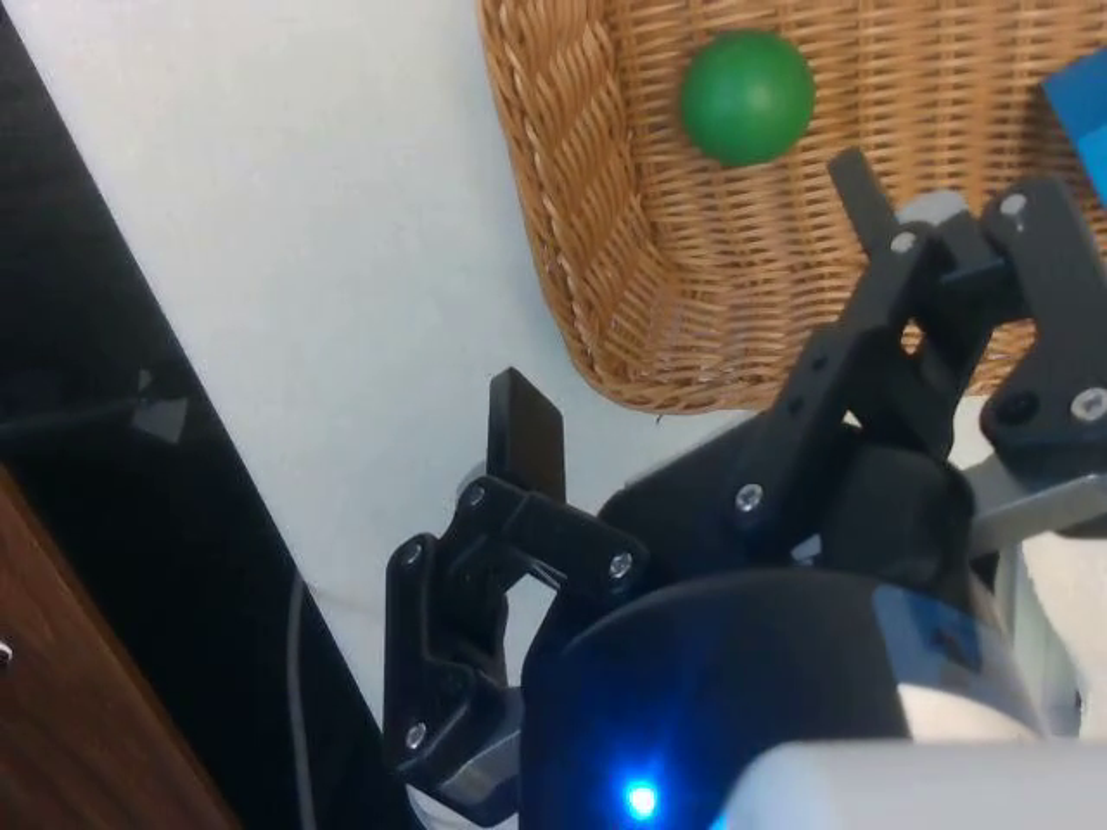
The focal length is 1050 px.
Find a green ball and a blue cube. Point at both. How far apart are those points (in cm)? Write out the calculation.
Green ball: at (748, 90), depth ≈ 34.1 cm
Blue cube: at (1078, 87), depth ≈ 33.7 cm
Offset across the image ≈ 10.4 cm
Depth offset = 34.1 − 33.7 = 0.4 cm
Total distance = √(offset across the image² + depth offset²) = √(10.4² + 0.4²) = 10.4 cm
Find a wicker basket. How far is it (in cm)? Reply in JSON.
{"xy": [689, 272], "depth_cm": 42.8}
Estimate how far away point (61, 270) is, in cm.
93.8
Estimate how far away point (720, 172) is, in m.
0.395
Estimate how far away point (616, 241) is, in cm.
40.3
